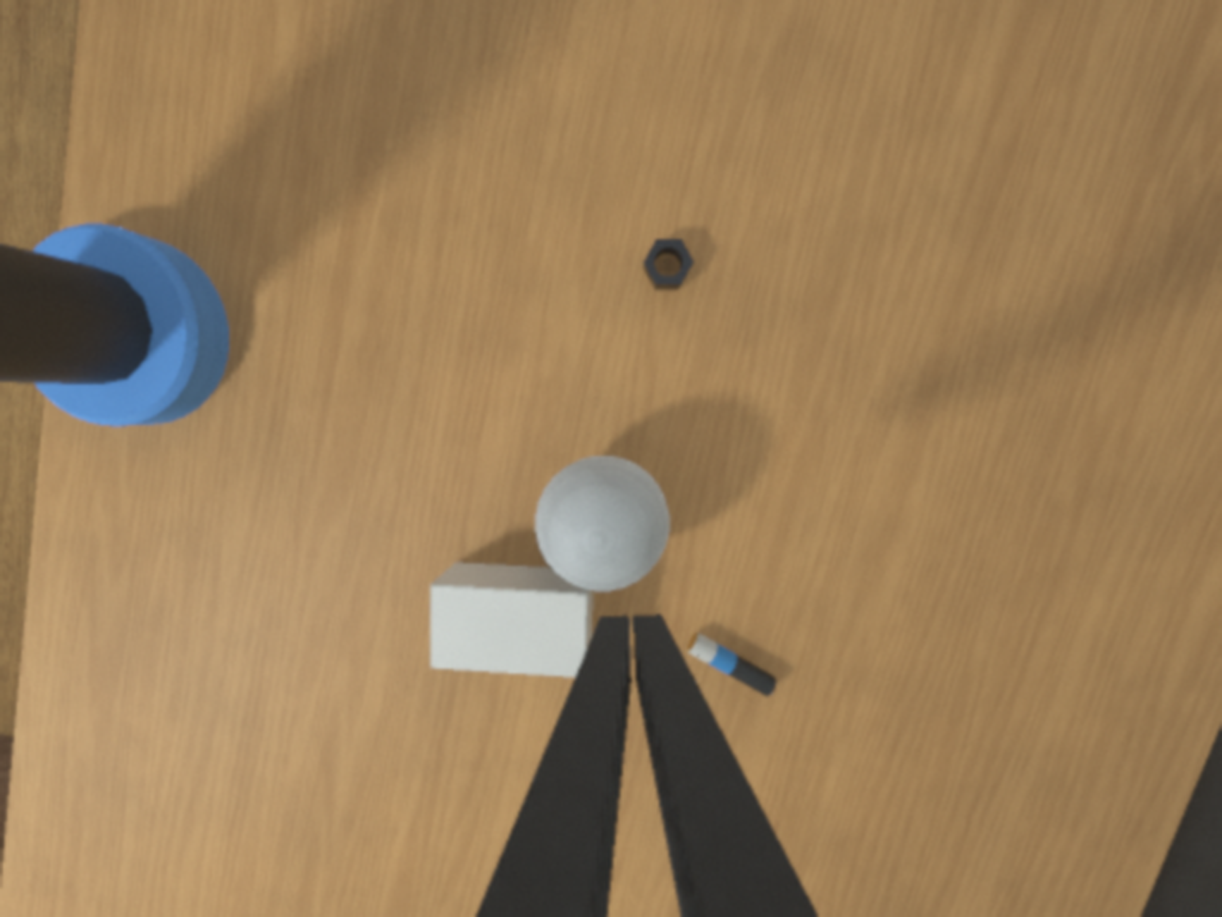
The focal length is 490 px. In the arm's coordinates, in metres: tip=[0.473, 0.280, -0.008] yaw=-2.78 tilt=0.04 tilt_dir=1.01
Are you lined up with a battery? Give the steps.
Battery: at (731, 665)
Going straight down, the gripper lands at: (632, 574)
Error right in the picture ≈ 0.044 m
Error up in the picture ≈ -0.059 m
Picture right, in the arm's axes = (cos(yaw), sin(yaw)) = (cos(-2.78), sin(-2.78)) = (-0.935, -0.354)
Picture up, in the arm's axes = (-sin(yaw), cos(yaw)) = (0.354, -0.935)
Move = error right × picture right + error up × picture up = 0.044 × (-0.935, -0.354) + (-0.059) × (0.354, -0.935) = (-0.062, 0.040) m
Target = tip + move = (0.473, 0.280) + (-0.062, 0.040) = (0.411, 0.320) m
Distance to move = √((-0.062)² + 0.040²) = 0.074 m
Lined up (within 0.02 m)? 0.074 ≥ 0.02, so no
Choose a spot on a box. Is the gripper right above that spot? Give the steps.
Box: at (509, 619)
Going straight down, the gripper lands at: (632, 574)
Error right in the picture ≈ -0.054 m
Error up in the picture ≈ -0.025 m
Picture right, in the arm's axes = (cos(yaw), sin(yaw)) = (cos(-2.78), sin(-2.78)) = (-0.935, -0.354)
Picture up, in the arm's axes = (-sin(yaw), cos(yaw)) = (0.354, -0.935)
Move = error right × picture right + error up × picture up = -0.054 × (-0.935, -0.354) + (-0.025) × (0.354, -0.935) = (0.042, 0.042) m
Target = tip + move = (0.473, 0.280) + (0.042, 0.042) = (0.515, 0.322) m
Distance to move = √(0.042² + 0.042²) = 0.059 m
Lined up (within 0.02 m)? 0.059 ≥ 0.02, so no
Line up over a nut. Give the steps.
Nut: at (664, 249)
Going straight down, the gripper lands at: (632, 574)
Error right in the picture ≈ 0.019 m
Error up in the picture ≈ 0.133 m
Picture right, in the arm's axes = (cos(yaw), sin(yaw)) = (cos(-2.78), sin(-2.78)) = (-0.935, -0.354)
Picture up, in the arm's axes = (-sin(yaw), cos(yaw)) = (0.354, -0.935)
Move = error right × picture right + error up × picture up = 0.019 × (-0.935, -0.354) + 0.133 × (0.354, -0.935) = (0.029, -0.131) m
Target = tip + move = (0.473, 0.280) + (0.029, -0.131) = (0.502, 0.149) m
Distance to move = √(0.029² + (-0.131)²) = 0.134 m
Lined up before the move (within 0.02 m)? 0.134 ≥ 0.02, so no
